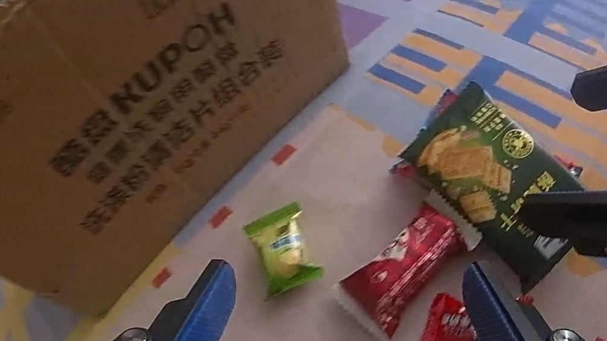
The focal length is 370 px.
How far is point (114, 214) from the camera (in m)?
0.151
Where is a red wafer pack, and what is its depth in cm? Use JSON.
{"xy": [400, 277], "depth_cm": 13.7}
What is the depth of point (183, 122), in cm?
15.9
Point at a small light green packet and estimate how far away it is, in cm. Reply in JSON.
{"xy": [284, 250], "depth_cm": 15.9}
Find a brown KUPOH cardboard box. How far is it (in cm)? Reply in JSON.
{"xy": [125, 97], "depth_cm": 12.9}
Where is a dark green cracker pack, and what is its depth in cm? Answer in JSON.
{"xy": [490, 181], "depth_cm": 14.3}
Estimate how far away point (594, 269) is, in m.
0.133
